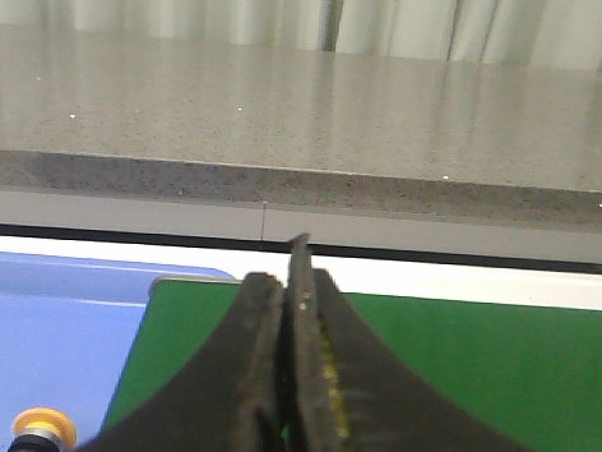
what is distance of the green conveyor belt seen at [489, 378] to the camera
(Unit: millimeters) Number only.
398
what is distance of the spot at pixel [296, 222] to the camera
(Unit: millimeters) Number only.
637
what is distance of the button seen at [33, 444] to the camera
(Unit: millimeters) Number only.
372
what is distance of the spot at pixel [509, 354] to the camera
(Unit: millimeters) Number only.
419
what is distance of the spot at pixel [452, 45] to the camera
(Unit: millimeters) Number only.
1148
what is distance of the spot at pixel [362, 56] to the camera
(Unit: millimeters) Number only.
1108
